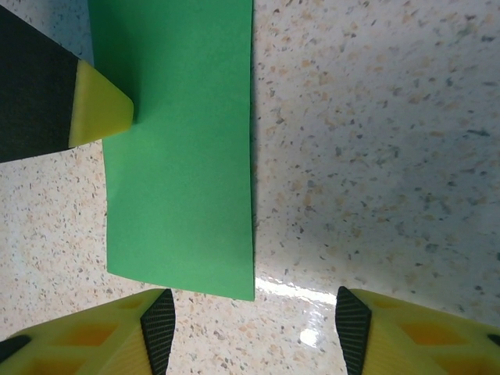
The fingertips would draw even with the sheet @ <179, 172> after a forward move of 7 centimeters.
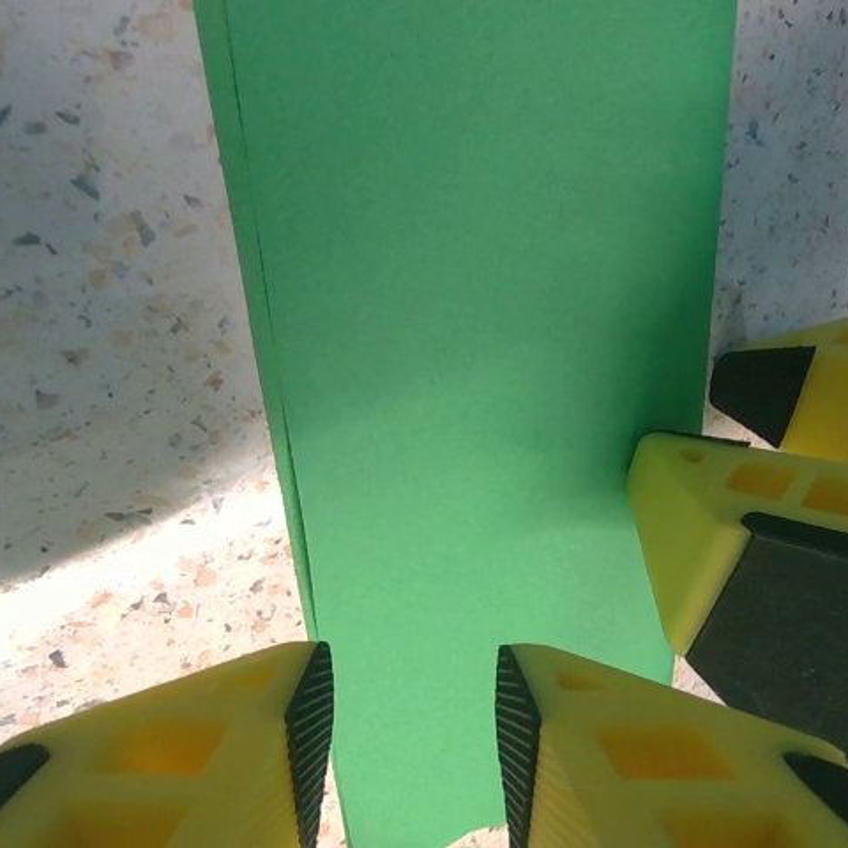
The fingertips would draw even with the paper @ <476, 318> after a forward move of 6 centimeters.
